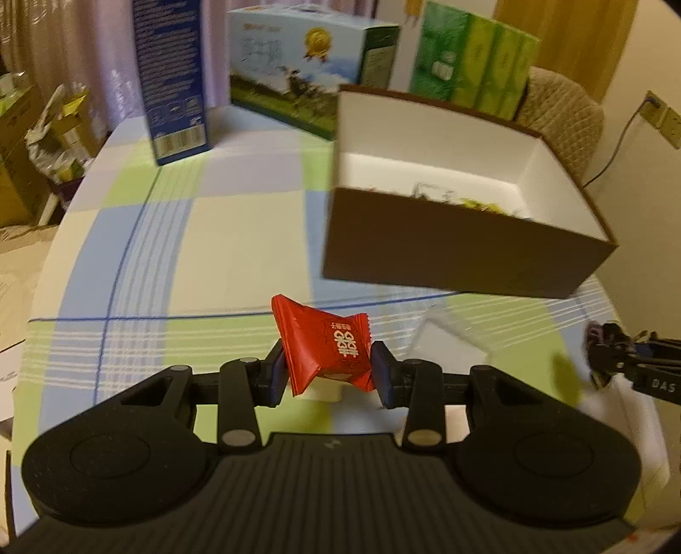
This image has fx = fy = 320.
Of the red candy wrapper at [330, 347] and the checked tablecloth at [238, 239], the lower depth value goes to the red candy wrapper.
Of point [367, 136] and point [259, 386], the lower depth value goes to point [259, 386].
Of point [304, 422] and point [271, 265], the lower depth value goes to point [304, 422].
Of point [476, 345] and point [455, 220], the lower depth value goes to point [455, 220].
